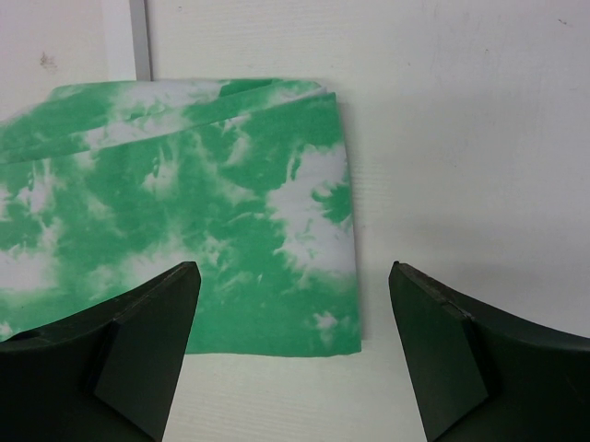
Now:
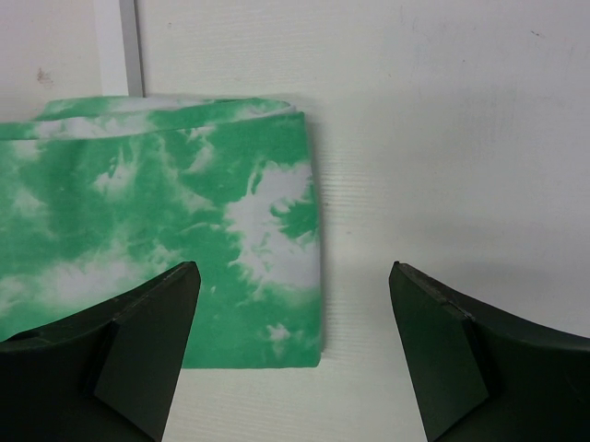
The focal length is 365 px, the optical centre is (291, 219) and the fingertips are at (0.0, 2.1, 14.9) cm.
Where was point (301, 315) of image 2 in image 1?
[348, 301]
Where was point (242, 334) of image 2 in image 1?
[289, 323]
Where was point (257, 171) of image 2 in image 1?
[295, 156]
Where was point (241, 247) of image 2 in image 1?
[286, 234]
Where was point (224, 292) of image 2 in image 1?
[270, 280]
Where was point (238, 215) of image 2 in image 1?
[280, 202]
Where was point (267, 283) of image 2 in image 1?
[312, 270]
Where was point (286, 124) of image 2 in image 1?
[321, 105]
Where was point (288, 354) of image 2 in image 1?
[336, 342]
